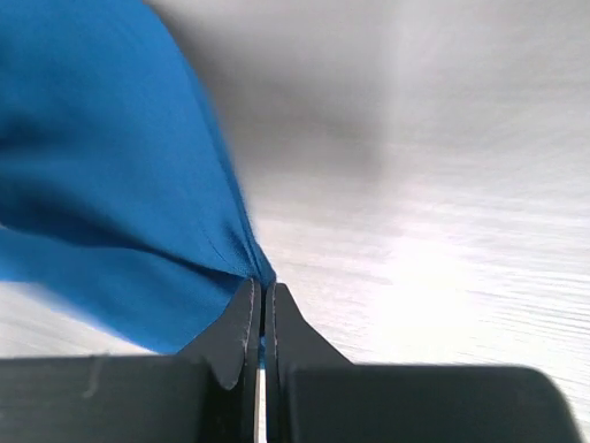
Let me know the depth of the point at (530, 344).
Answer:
25.5 centimetres
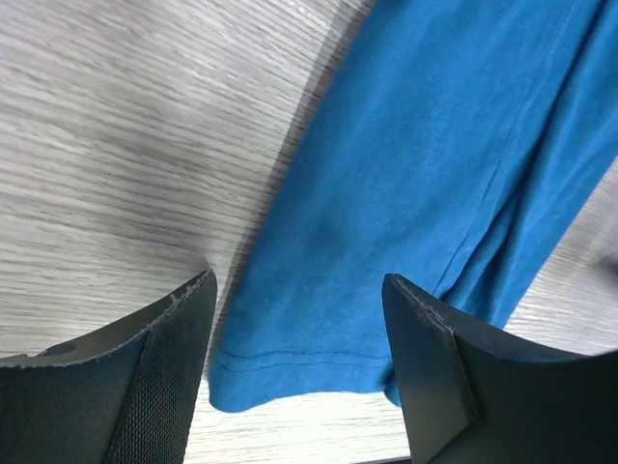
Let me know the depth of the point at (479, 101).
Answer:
16.5 centimetres
